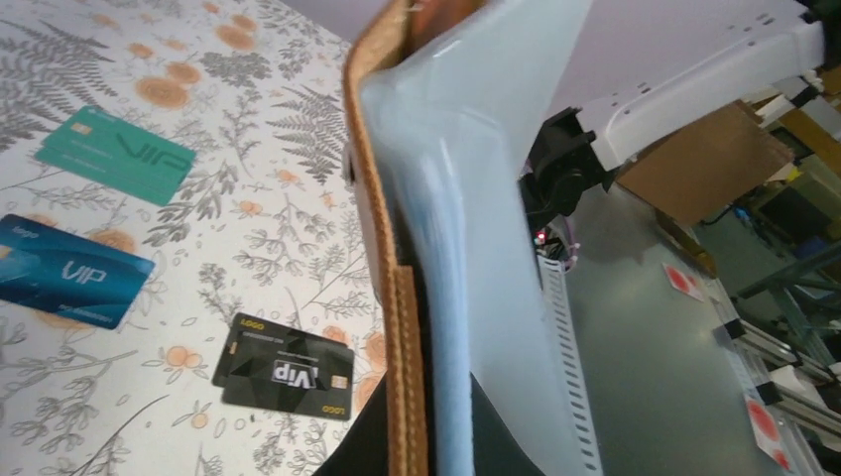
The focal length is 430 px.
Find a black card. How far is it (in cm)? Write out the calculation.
Location: (290, 376)
Endpoints: (233, 364), (351, 381)
Span in the image = √((351 − 233)² + (381 − 364)²) = 119 px
Physical span ≈ 8.3 cm
Depth = focal length × physical span ÷ span in the image = 430 × 8.3 ÷ 119 = 30.0 cm
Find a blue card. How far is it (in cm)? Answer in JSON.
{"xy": [68, 277], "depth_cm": 25.7}
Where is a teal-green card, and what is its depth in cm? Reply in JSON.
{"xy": [100, 148], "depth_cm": 31.8}
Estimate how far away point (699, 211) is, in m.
0.89
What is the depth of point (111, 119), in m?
0.34
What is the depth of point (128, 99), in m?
0.36
